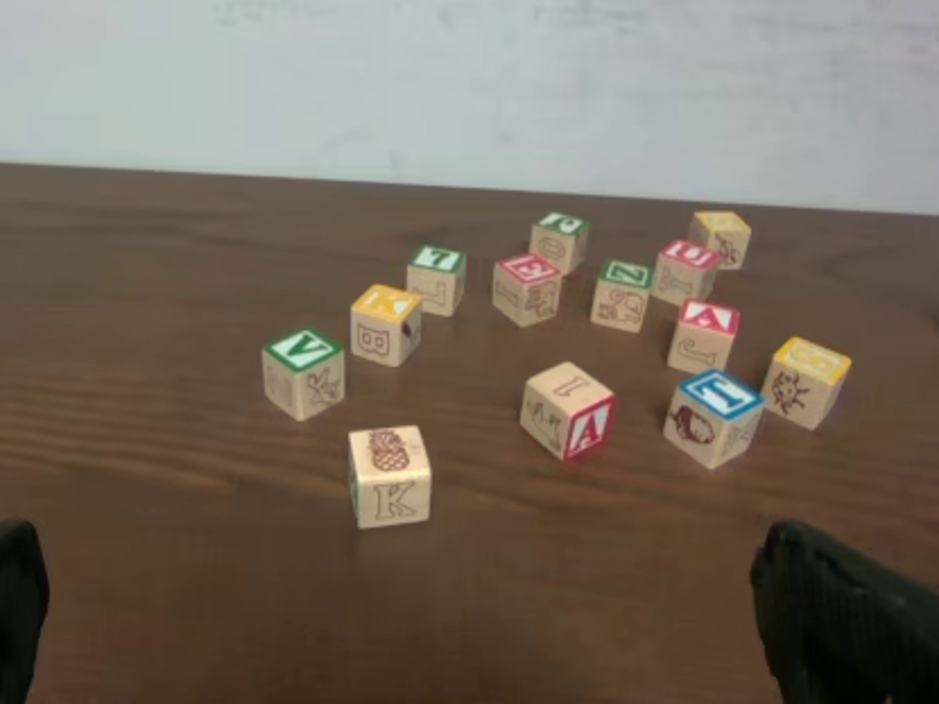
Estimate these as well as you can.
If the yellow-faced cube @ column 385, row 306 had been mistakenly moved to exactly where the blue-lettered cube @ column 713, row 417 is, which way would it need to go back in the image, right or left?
left
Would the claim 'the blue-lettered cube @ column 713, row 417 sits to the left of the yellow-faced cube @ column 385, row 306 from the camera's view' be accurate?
no
